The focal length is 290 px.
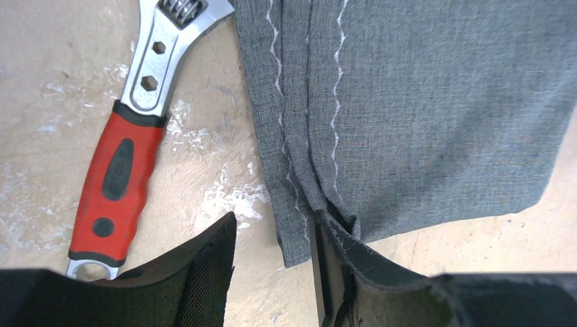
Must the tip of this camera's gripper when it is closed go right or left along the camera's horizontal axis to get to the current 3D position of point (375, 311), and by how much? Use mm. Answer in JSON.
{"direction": "right", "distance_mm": 22}

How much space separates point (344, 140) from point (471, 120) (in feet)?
0.351

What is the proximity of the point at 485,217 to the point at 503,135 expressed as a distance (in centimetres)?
8.7

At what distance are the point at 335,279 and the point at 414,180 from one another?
168 millimetres

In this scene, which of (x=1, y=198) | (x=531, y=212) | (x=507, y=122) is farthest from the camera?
(x=531, y=212)

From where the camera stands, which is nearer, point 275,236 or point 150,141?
point 150,141

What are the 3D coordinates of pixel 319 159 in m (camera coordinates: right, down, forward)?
(0.019, -0.005, 0.210)

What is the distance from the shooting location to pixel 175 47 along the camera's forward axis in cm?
16.5

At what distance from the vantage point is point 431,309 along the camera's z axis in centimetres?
3.7

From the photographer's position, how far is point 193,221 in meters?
0.212

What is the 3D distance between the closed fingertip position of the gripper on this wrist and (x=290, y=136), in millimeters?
70

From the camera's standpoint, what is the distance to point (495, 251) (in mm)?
301

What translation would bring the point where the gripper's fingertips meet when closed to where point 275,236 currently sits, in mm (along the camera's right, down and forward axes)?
(-6, 31, 85)

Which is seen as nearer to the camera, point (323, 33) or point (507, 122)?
point (323, 33)

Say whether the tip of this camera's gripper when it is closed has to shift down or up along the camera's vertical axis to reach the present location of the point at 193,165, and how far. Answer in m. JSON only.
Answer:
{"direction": "up", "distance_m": 0.026}

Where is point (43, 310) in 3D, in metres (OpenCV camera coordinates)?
(-0.033, 0.019, 0.038)

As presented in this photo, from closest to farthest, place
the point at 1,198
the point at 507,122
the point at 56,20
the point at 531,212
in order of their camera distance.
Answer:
the point at 56,20 → the point at 1,198 → the point at 507,122 → the point at 531,212

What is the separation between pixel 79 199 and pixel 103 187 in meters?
0.029

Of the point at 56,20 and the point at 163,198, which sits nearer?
the point at 56,20

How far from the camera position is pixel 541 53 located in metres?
0.224

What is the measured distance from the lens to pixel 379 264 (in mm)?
82

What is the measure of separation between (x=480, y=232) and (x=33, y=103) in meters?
0.369

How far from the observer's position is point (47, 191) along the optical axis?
0.182m

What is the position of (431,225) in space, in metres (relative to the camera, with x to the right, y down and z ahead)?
(0.120, 0.051, 0.254)

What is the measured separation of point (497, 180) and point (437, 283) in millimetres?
269

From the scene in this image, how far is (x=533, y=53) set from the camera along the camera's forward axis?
223mm

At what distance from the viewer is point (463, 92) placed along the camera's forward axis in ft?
0.733
